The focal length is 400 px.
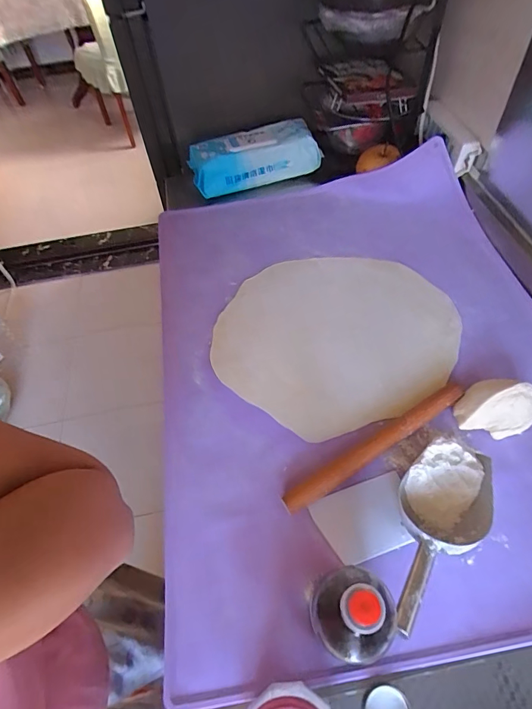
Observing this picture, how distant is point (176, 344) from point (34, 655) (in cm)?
40.7

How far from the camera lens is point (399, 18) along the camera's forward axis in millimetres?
580

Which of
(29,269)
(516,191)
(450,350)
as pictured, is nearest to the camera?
(450,350)

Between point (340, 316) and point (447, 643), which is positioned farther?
point (340, 316)

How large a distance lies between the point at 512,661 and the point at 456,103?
3.197 ft

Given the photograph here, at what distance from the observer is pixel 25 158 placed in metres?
2.323

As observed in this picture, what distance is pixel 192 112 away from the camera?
0.811 metres

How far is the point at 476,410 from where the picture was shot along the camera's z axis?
0.510 metres

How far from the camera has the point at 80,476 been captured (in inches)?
9.68

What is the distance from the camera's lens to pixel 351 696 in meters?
0.383

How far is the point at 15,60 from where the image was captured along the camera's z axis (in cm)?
181.7

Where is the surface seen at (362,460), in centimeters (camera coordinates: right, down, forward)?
(11.8, 13.0, 49.1)

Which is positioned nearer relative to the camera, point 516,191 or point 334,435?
point 334,435

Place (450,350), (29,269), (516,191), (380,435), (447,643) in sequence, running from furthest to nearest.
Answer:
(29,269)
(516,191)
(450,350)
(380,435)
(447,643)

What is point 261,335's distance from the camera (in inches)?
24.82

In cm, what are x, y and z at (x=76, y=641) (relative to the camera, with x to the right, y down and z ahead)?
(-17.9, 27.2, 38.0)

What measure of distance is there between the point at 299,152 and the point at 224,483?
668mm

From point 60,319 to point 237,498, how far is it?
1446 millimetres

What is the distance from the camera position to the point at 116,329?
168.9 cm

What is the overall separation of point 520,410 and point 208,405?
0.403 metres

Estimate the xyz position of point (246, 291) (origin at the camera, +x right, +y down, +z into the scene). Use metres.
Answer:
(-0.033, -0.109, 0.689)

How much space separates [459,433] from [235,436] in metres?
0.294

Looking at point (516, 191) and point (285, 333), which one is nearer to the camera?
point (285, 333)
